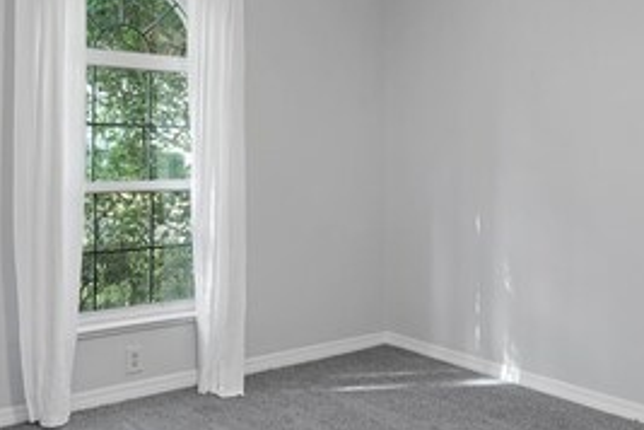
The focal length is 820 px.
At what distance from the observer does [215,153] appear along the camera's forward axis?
4.29m

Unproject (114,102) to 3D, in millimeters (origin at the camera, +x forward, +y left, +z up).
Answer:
(4213, 1055, 580)

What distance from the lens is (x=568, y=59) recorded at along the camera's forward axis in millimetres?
4044

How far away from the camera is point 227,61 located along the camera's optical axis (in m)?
4.30

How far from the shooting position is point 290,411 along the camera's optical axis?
3980 mm

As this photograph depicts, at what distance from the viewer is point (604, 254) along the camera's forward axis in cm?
392

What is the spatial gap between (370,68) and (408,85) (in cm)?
28

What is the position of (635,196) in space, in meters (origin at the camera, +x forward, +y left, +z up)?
(3.78, -1.46, 0.09)

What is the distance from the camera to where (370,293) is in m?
5.16

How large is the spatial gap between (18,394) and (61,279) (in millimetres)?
547

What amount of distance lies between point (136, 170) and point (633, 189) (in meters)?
2.47

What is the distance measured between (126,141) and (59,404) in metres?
1.31

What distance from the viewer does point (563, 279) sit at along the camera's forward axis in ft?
13.6

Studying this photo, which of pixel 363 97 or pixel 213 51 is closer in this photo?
pixel 213 51

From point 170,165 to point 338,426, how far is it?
164 centimetres

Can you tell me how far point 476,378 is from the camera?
449 centimetres

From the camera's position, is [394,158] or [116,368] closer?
[116,368]

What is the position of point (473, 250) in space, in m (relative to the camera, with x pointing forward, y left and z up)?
(4.63, -0.86, -0.19)

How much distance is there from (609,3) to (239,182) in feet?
6.76

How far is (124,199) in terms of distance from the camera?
4.29m
